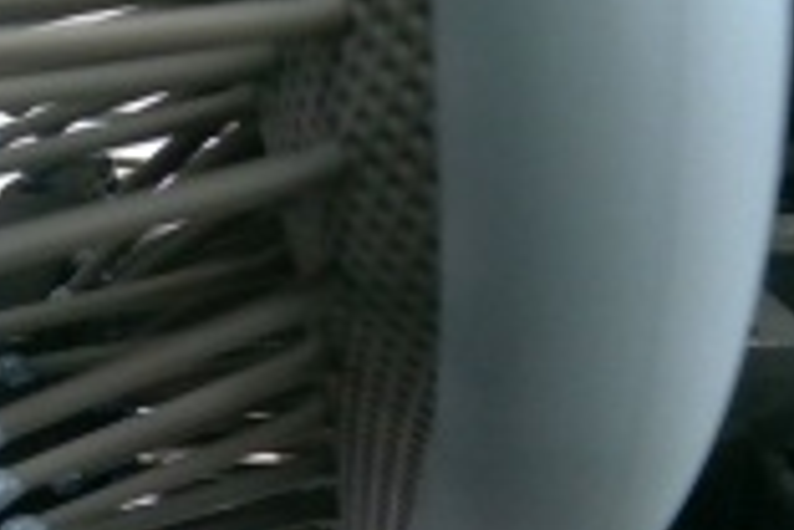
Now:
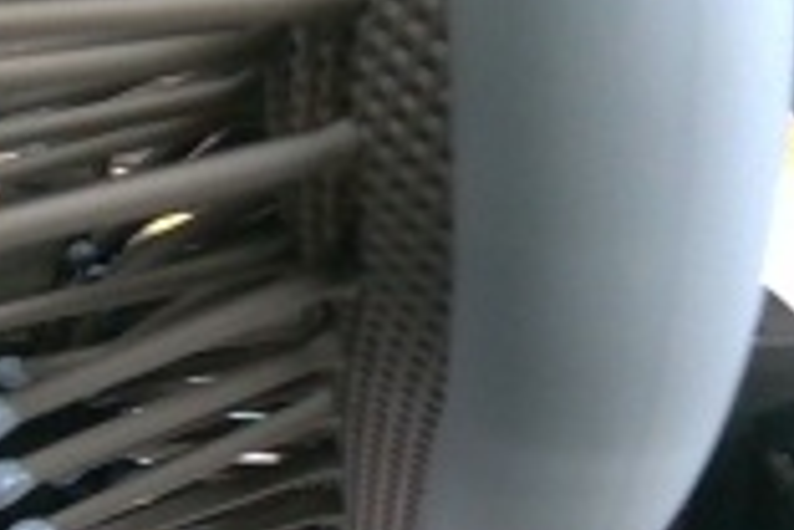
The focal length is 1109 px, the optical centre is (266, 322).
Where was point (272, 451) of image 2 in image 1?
moved
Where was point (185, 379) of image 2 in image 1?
moved
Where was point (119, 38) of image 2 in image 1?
moved
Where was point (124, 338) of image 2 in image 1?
moved
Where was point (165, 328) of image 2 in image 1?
moved
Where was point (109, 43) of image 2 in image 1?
moved
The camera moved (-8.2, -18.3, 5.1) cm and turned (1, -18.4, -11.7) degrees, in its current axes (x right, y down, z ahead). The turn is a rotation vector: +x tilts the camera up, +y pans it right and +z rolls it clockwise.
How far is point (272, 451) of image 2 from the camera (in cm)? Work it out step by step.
Match in image 1: it moved, so can't triangulate
Depth by eye ≈ 8.4 cm
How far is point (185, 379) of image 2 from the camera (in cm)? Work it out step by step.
Match in image 1: it moved, so can't triangulate
Depth by eye ≈ 8.1 cm
